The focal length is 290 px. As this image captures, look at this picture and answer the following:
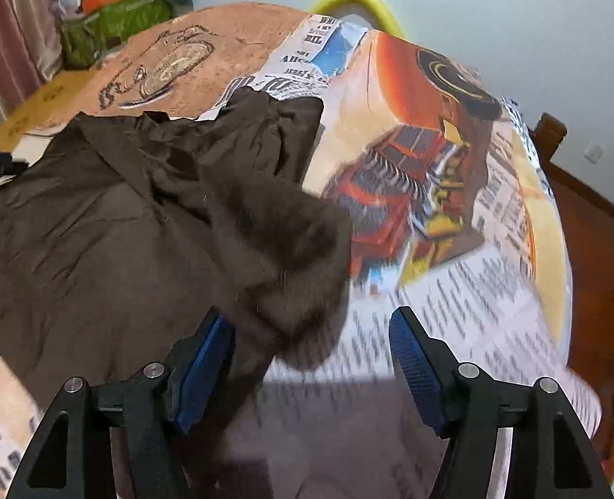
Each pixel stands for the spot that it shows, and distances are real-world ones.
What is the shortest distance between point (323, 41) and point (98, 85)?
1.408ft

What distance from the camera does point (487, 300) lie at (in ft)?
0.43

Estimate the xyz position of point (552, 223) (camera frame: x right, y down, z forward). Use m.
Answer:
(0.273, -0.026, 0.241)

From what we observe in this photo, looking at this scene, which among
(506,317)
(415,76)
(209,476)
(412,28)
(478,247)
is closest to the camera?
(209,476)

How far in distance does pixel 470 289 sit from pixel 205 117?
0.27m

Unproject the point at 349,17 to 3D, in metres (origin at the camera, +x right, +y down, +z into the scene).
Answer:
(0.178, -0.974, 0.946)

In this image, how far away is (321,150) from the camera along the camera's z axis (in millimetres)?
179

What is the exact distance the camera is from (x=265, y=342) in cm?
12.2

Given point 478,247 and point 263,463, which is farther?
point 478,247

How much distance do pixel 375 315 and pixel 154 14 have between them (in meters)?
1.71

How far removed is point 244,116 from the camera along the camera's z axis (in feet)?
0.62

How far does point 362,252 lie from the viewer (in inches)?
5.73

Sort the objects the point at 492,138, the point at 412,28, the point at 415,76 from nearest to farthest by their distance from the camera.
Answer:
the point at 492,138
the point at 415,76
the point at 412,28

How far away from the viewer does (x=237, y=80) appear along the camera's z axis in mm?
308

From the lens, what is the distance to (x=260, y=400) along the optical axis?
112 millimetres

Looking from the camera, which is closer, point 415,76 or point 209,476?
point 209,476

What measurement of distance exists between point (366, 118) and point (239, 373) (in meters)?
0.28

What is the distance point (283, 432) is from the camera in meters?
0.10

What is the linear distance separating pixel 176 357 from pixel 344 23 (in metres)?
0.55

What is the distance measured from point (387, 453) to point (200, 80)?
426 millimetres

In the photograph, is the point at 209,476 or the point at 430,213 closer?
the point at 209,476

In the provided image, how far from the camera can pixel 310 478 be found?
0.292 ft

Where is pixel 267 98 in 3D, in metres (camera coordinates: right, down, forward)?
(-0.029, -0.110, 0.193)
